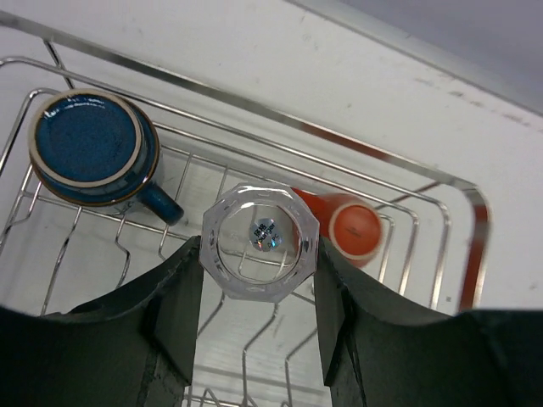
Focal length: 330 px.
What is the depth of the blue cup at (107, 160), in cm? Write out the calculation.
Physical size: about 5.7 cm
Edge pixels: (98, 207), (121, 98)
Size in pixels = sqrt((121 - 98)^2 + (207 - 98)^2) = 111 px
Distance = focal length * physical size / size in pixels = 330 * 5.7 / 111 = 16.9 cm
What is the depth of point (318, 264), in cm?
13.4
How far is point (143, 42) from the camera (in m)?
0.276
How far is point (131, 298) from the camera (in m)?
0.090
